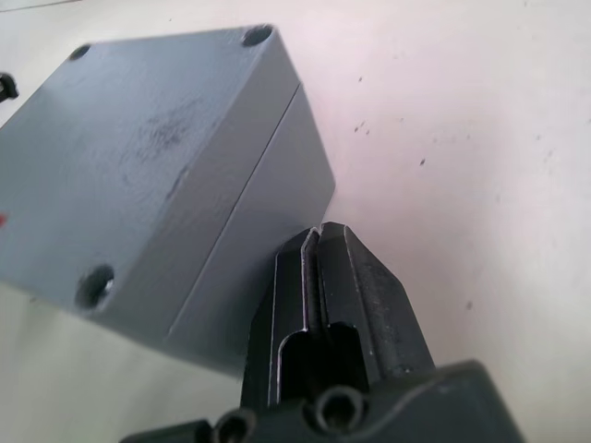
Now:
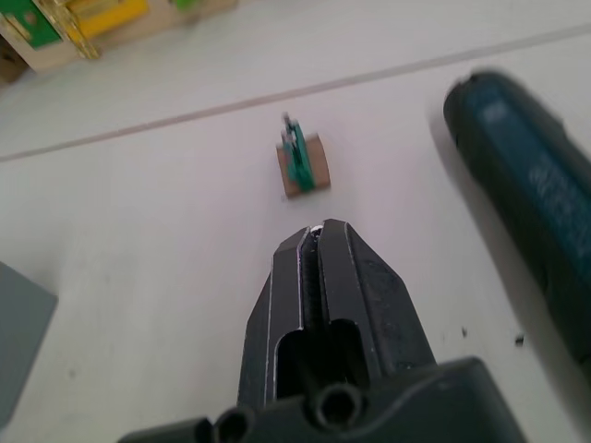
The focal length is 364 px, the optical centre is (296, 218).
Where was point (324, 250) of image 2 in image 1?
on the gripper
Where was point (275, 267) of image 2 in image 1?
on the gripper
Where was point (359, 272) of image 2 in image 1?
on the gripper
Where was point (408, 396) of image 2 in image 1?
on the gripper
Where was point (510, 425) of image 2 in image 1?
on the gripper
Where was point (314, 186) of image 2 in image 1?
out of view
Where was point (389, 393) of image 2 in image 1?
on the gripper
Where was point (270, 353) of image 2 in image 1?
on the gripper
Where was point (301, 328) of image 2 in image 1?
on the gripper
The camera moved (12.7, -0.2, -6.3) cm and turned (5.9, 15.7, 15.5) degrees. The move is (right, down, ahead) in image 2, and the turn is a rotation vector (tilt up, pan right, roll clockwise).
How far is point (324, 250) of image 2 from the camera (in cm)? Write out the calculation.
In image 1: it moves with the camera, so can't triangulate
Estimated depth ≈ 7.8 cm
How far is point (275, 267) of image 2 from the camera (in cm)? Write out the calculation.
In image 1: it moves with the camera, so can't triangulate
Estimated depth ≈ 8.0 cm
